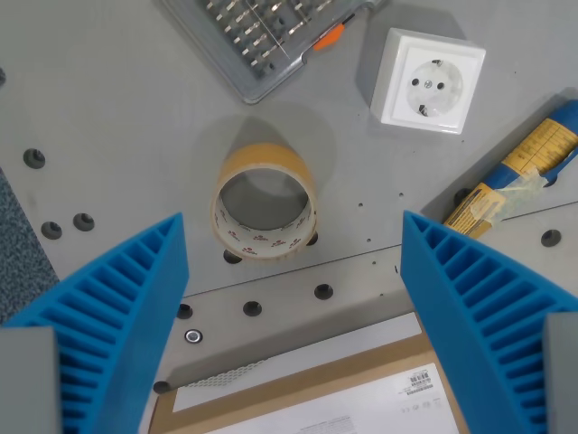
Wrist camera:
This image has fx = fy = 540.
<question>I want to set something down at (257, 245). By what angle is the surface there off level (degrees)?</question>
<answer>approx. 88°</answer>
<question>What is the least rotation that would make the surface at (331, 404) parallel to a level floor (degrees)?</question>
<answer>approx. 8°</answer>
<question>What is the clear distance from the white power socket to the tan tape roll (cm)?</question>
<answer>approx. 6.6 cm</answer>
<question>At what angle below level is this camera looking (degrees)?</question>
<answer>approx. 64°</answer>
